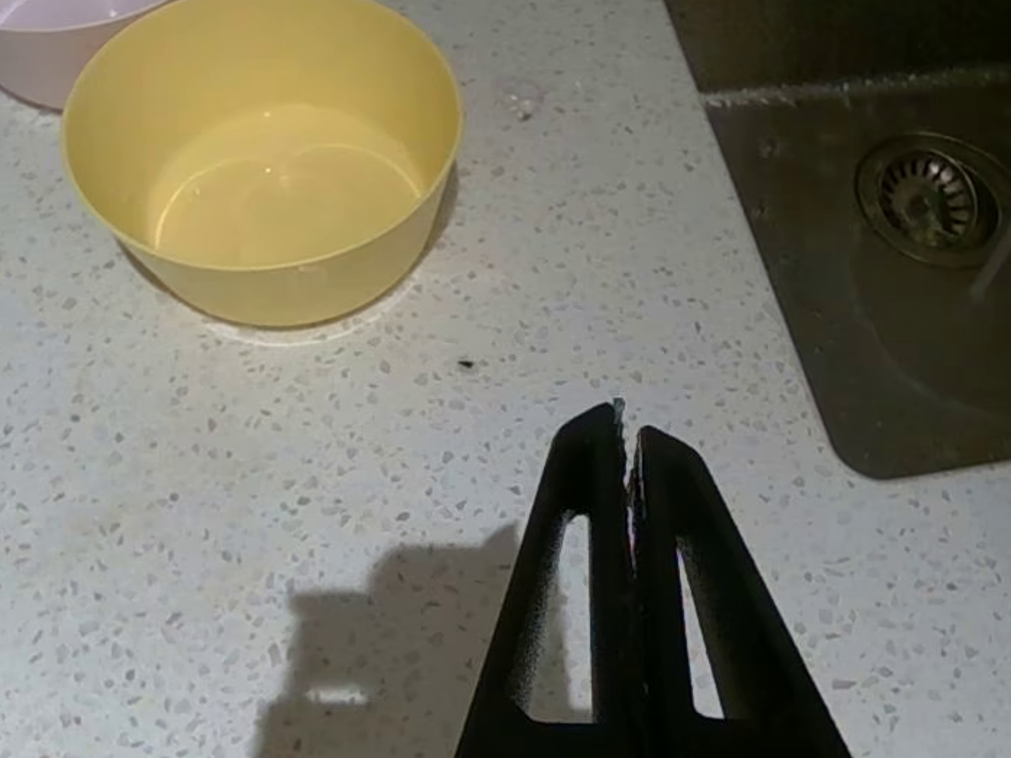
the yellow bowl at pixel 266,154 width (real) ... 12.1 centimeters
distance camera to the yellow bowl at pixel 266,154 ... 33.8 centimeters
